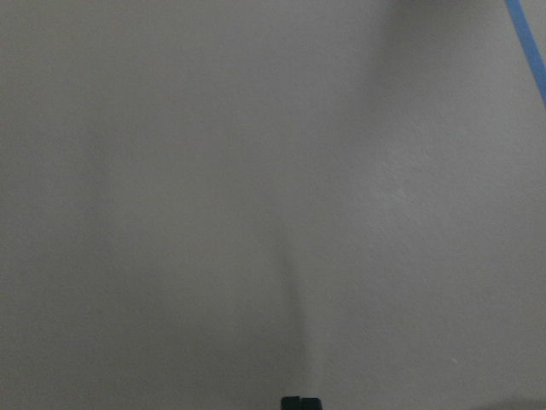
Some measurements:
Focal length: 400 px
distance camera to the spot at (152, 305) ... 0.187 m
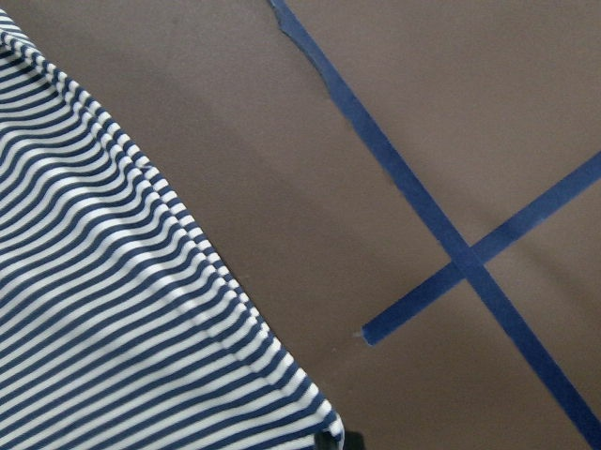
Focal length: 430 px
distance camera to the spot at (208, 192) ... 0.209 m
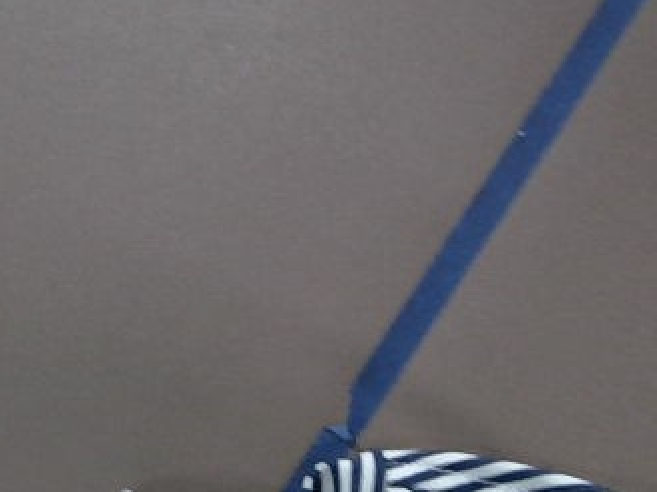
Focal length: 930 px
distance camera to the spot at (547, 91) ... 0.265 m
